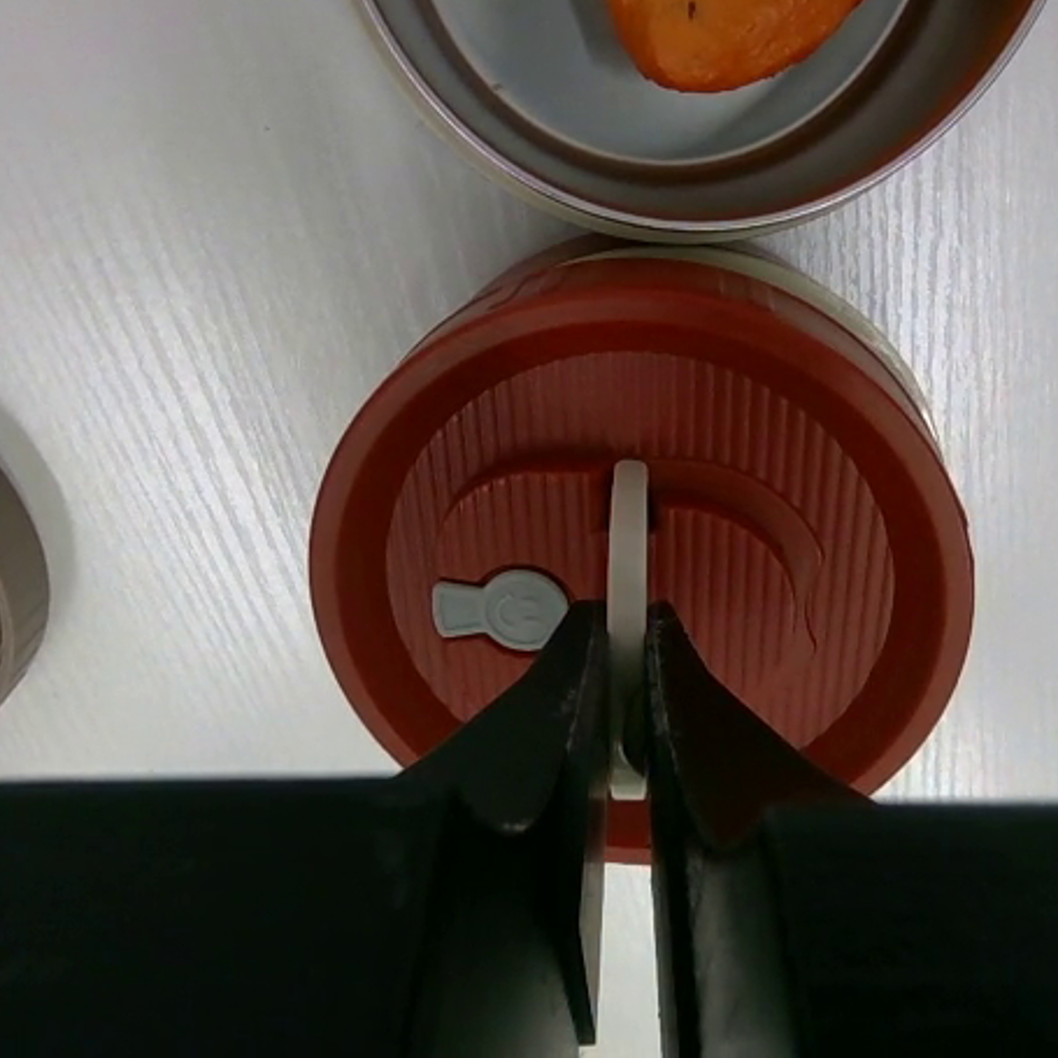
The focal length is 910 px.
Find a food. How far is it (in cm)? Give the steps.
Pixel: (715, 17)
Endpoints: (615, 17), (845, 17)
Size in pixels = 845 - 615 = 230 px
Actual size ≈ 4.0 cm
Depth = focal length · actual size / size in pixels = 910 · 4.0 / 230 = 15.8 cm
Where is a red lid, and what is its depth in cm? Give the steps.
Pixel: (808, 529)
Endpoints: (321, 494), (967, 533)
Size in pixels = √((967 - 321)² + (533 - 494)²) = 647 px
Actual size ≈ 10.4 cm
Depth = focal length · actual size / size in pixels = 910 · 10.4 / 647 = 14.6 cm
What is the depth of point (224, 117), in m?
0.182
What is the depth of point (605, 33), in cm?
17.5
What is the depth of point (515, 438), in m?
0.146
